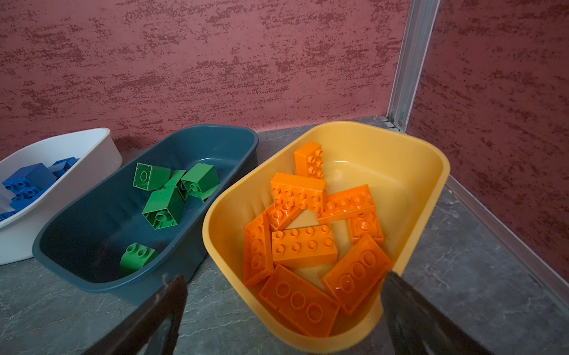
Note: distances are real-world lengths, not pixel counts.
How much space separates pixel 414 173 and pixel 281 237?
162mm

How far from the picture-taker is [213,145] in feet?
1.083

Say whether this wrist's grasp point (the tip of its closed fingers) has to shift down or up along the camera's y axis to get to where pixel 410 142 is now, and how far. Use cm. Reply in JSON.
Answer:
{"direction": "up", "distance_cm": 8.1}

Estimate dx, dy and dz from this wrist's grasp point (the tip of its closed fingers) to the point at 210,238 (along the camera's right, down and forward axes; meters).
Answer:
(-0.052, -0.003, 0.057)

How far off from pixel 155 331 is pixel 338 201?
183mm

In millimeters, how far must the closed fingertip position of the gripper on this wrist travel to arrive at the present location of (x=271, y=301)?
71

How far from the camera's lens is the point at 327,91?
0.435m

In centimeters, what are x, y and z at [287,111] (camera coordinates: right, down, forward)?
(1.6, -12.9, 45.6)

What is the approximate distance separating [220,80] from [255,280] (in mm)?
369

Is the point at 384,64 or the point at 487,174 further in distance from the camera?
the point at 384,64

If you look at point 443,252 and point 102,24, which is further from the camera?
point 102,24

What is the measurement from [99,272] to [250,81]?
0.364 meters

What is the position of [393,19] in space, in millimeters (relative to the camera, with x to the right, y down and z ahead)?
(207, -263, 367)

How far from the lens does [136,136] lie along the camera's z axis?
0.474 meters

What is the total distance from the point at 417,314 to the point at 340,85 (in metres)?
0.430

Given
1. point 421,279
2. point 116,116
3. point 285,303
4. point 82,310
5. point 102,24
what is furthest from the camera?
point 116,116

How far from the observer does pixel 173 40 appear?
1.194ft

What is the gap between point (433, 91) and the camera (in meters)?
0.368

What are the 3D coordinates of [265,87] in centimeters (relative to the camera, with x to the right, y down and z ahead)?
(-3.2, -16.7, 42.1)

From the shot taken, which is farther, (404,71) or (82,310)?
(404,71)

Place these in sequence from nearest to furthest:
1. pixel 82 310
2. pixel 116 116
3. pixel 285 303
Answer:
pixel 285 303
pixel 82 310
pixel 116 116

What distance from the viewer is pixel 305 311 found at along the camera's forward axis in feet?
0.474

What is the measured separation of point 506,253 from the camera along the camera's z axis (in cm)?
19.0

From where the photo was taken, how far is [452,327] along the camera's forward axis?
0.208 ft

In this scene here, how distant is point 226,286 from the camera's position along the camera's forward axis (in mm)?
202

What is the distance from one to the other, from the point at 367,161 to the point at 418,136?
0.778 ft

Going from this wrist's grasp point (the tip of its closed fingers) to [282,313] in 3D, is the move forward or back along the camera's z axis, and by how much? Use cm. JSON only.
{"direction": "forward", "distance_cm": 4.9}
